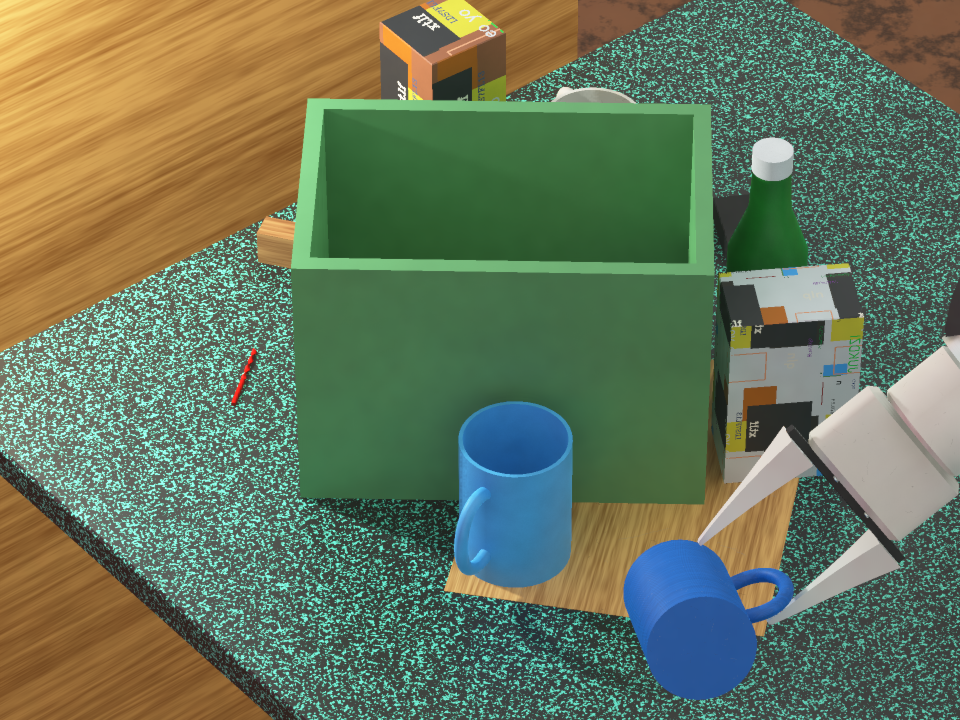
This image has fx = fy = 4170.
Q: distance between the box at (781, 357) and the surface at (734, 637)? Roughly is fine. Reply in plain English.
Close to 0.4 m.
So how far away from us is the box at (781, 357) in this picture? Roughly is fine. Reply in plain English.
The depth is 3.0 m.
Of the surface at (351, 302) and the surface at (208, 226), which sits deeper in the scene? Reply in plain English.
The more distant is the surface at (208, 226).
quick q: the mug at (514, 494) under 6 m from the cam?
yep
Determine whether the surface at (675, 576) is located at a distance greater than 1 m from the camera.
yep
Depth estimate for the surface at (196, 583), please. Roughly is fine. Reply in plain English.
3.0 m, roughly.
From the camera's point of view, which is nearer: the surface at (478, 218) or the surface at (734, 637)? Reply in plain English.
Pretty sure it's the surface at (734, 637).
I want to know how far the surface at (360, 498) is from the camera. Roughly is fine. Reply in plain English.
Approximately 3.1 m.
